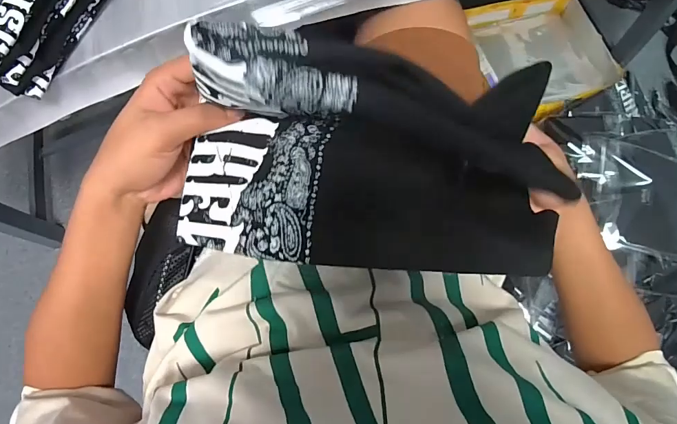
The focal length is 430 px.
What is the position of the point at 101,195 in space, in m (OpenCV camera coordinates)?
(-0.172, -0.012, 0.274)

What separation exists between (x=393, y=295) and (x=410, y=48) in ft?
1.11

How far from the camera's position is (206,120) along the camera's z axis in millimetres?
282

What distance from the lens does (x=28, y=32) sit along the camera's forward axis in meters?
0.33

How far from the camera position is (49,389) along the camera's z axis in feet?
0.96

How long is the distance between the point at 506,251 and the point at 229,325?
200mm

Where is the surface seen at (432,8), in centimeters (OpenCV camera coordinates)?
(12.8, -25.7, 49.0)

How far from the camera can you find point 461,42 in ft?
1.67

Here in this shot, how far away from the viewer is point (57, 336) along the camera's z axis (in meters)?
0.29

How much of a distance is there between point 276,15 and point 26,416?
449 millimetres

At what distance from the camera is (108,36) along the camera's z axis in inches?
16.38

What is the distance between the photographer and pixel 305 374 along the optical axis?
25.5cm

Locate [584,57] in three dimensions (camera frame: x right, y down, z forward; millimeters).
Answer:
(785, -465, 1098)

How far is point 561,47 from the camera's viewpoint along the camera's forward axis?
3.631ft

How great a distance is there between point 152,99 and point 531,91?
26.3cm

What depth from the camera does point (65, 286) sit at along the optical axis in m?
0.29
